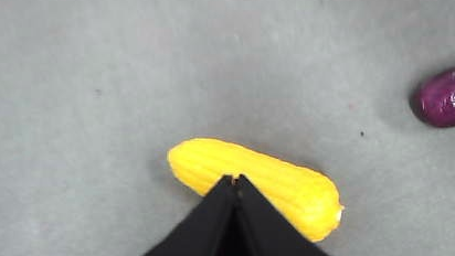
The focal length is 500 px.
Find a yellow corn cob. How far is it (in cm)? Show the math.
Position in the image: (303, 193)
Edge pixels: (172, 148), (340, 216)
Span in pixels = √((340 - 172)² + (216 - 148)²) = 181 px
Actual span ≈ 13.5 cm
Distance = focal length · actual span / span in pixels = 500 · 13.5 / 181 = 37.3 cm
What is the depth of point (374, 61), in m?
0.42
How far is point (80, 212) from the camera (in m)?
0.40
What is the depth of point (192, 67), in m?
0.45
